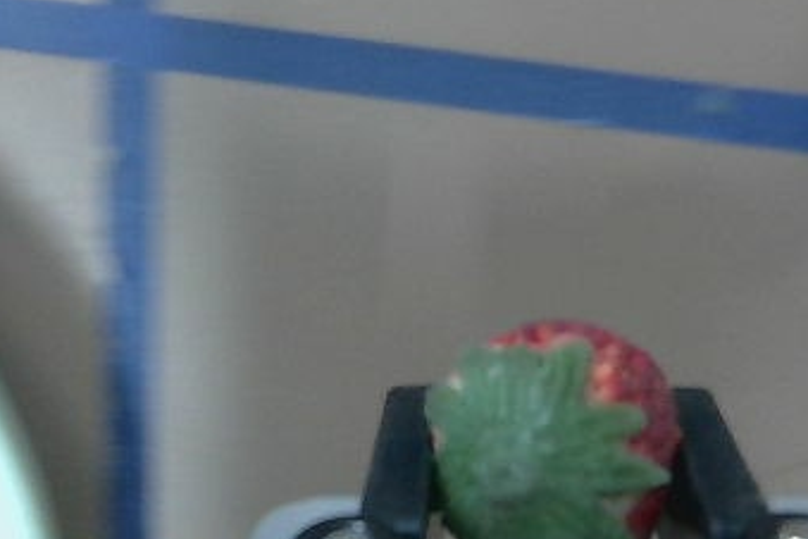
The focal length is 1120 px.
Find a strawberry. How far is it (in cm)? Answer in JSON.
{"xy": [554, 420], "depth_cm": 13.5}
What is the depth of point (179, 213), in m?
0.201
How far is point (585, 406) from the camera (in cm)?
13.6
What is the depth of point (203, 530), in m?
0.218
